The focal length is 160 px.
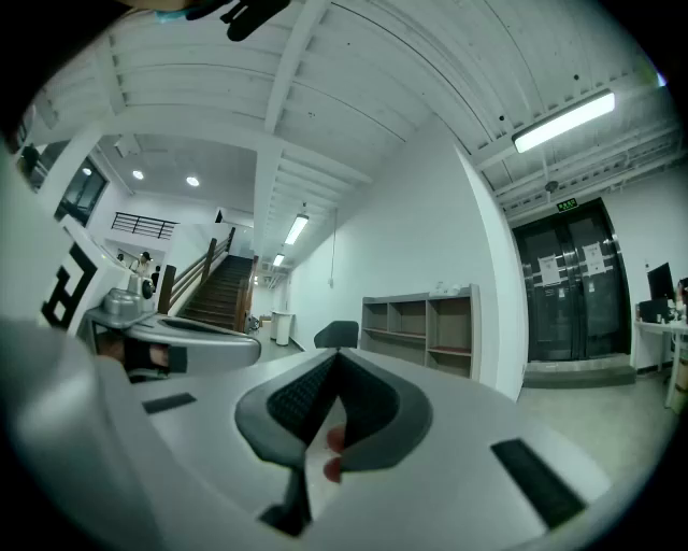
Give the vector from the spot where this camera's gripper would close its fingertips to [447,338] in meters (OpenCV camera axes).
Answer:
(0.589, 0.319, 0.680)

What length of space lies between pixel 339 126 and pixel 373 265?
144.3 cm

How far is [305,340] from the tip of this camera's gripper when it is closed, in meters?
3.122

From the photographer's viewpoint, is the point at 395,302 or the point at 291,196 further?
the point at 291,196

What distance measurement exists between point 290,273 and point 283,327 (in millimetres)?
1897

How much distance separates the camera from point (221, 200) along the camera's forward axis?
3818 millimetres

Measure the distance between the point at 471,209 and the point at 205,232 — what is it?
5265mm

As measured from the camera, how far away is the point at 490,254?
66.2 cm

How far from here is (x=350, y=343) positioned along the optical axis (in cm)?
137.3

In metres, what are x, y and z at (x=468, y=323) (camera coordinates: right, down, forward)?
(0.645, 0.265, 0.704)

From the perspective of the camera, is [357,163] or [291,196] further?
[291,196]

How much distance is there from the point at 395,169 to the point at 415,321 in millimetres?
1438

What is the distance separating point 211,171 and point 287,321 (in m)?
3.971

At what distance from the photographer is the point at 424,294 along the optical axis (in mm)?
913

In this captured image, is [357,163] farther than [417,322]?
Yes

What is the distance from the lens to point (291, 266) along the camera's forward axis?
16.141 ft

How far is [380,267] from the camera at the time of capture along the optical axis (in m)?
1.439

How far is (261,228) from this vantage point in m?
3.035

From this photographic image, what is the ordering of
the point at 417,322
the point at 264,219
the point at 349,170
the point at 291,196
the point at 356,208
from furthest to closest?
the point at 264,219
the point at 291,196
the point at 356,208
the point at 349,170
the point at 417,322

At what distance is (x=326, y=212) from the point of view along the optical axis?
2750 mm

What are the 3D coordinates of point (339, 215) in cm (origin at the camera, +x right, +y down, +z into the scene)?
(-8.0, -89.2, 247.4)

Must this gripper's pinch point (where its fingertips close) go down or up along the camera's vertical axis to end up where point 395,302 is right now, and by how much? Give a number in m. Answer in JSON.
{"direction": "down", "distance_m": 0.158}

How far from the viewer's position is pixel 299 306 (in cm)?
358.8

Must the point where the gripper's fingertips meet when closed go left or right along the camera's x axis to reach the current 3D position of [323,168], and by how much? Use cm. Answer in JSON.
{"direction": "left", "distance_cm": 26.2}

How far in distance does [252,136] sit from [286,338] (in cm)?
368.3

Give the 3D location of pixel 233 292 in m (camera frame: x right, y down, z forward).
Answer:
(-2.684, 0.482, 3.493)

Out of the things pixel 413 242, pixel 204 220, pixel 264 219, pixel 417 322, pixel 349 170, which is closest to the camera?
pixel 417 322
